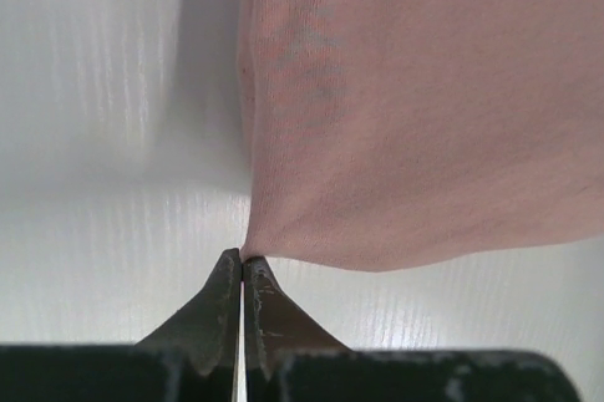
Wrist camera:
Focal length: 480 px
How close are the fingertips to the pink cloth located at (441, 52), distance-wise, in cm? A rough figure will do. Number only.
11

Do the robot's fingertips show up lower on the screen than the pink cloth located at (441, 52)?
yes

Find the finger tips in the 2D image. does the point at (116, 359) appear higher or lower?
lower

